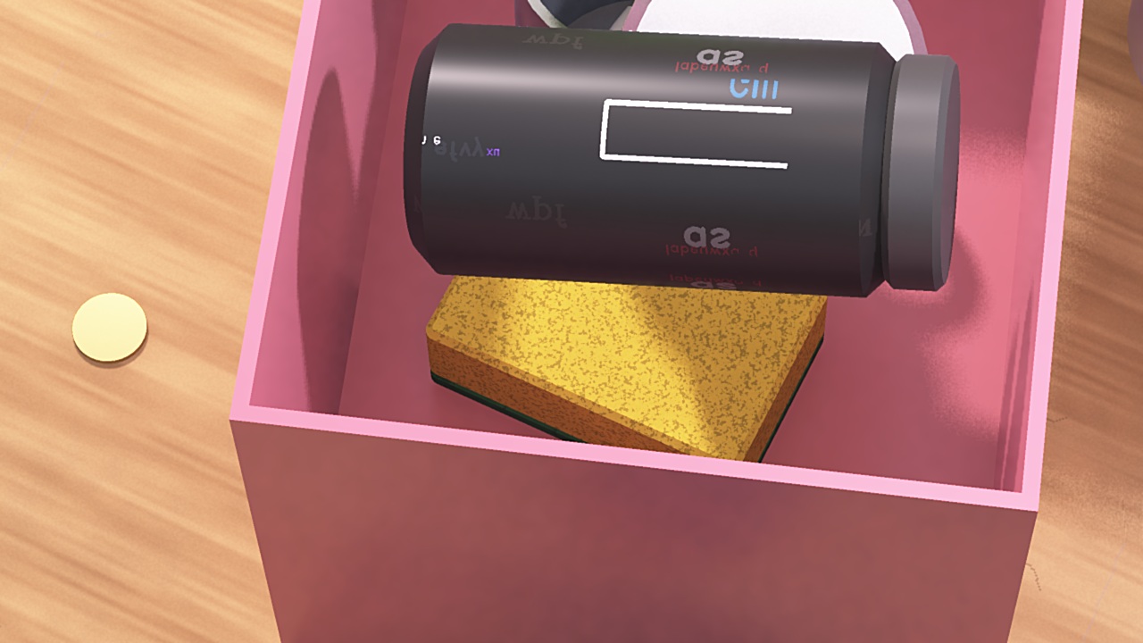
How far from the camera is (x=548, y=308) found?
1.16 meters

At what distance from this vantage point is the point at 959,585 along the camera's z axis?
3.421 feet

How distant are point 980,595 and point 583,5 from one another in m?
0.27

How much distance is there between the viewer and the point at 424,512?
1045 millimetres

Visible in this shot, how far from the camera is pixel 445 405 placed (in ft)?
3.90

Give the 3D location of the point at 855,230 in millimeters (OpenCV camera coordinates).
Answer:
(71, -23, 1017)

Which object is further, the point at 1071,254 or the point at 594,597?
the point at 1071,254

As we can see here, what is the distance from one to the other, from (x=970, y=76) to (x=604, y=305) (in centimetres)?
15.0

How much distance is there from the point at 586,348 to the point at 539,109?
14.0 centimetres

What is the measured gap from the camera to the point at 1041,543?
1.17 m

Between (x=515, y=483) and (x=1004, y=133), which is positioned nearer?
(x=515, y=483)

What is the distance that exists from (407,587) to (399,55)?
0.21 metres

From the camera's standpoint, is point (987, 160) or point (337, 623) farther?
point (987, 160)

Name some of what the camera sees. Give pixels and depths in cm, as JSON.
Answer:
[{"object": "jar", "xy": [681, 160], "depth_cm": 102.0}, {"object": "coin", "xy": [110, 328], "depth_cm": 120.1}]

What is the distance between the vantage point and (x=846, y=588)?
105.5cm

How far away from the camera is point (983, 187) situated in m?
1.22

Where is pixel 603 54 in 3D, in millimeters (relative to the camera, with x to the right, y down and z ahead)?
(8, -68, 1035)

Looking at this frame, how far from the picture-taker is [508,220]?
103.2 centimetres
